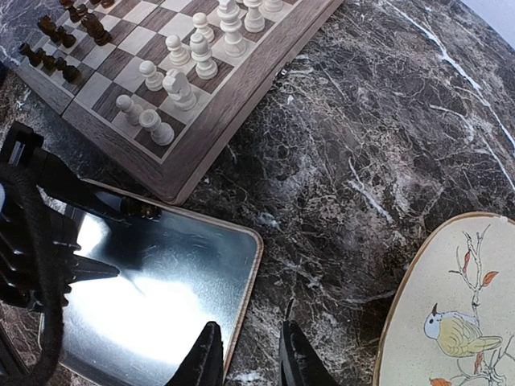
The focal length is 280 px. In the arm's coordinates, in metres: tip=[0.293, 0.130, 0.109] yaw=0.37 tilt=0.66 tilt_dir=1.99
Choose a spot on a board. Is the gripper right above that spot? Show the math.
Board: pixel (138, 24)
Spot straight below the gripper: (257, 294)
Error right in the image ≈ -0.112 m
Error up in the image ≈ 0.241 m
Image right, in the arm's axes = (cos(yaw), sin(yaw)) = (cos(0.37), sin(0.37)) = (0.932, 0.362)
Image up, in the arm's axes = (-sin(yaw), cos(yaw)) = (-0.362, 0.932)
Move = error right · image right + error up · image up = -0.112 · (0.932, 0.362) + 0.241 · (-0.362, 0.932) = (-0.192, 0.184) m
Target = tip + move = (0.293, 0.130) + (-0.192, 0.184) = (0.101, 0.314) m
Length of the move = √((-0.192)² + 0.184²) = 0.266 m
Lined up (within 0.02 m)? 0.266 ≥ 0.02, so no
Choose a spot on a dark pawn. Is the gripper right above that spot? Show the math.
Dark pawn: pixel (70, 72)
Spot straight below the gripper: (257, 294)
Error right in the image ≈ -0.174 m
Error up in the image ≈ 0.189 m
Image right, in the arm's axes = (cos(yaw), sin(yaw)) = (cos(0.37), sin(0.37)) = (0.932, 0.362)
Image up, in the arm's axes = (-sin(yaw), cos(yaw)) = (-0.362, 0.932)
Move = error right · image right + error up · image up = -0.174 · (0.932, 0.362) + 0.189 · (-0.362, 0.932) = (-0.231, 0.113) m
Target = tip + move = (0.293, 0.130) + (-0.231, 0.113) = (0.062, 0.243) m
Length of the move = √((-0.231)² + 0.113²) = 0.257 m
Lined up (within 0.02 m)? 0.257 ≥ 0.02, so no
